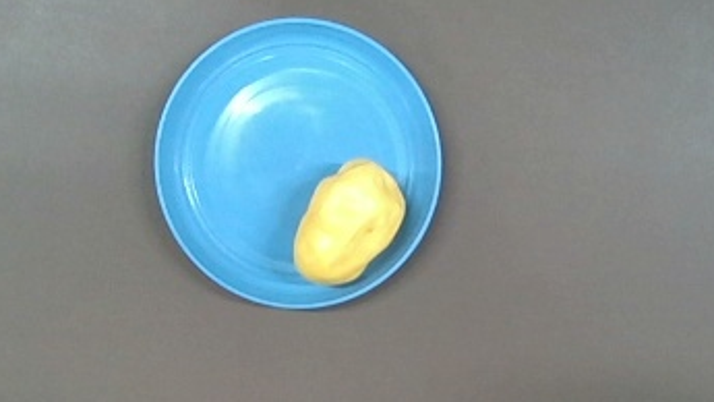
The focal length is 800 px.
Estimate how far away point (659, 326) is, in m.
0.597
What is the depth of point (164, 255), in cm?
58.3
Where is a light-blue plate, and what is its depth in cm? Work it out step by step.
Position in the image: (290, 98)
Edges: (299, 19), (299, 307)
Span in pixels = 307 − 19 = 288 px
Real span ≈ 20.0 cm
Depth = focal length × real span ÷ span in pixels = 800 × 20.0 ÷ 288 = 55.6 cm
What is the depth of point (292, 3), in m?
0.556
